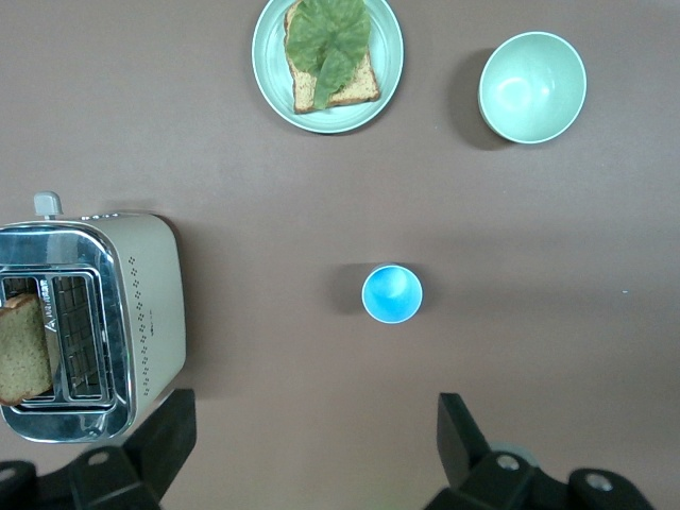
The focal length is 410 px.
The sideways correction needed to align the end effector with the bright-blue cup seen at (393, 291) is 83 mm to the right.
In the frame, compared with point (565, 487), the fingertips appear higher.
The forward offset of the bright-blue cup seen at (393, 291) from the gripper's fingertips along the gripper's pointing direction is 437 mm.
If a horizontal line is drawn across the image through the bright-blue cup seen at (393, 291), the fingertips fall below it.
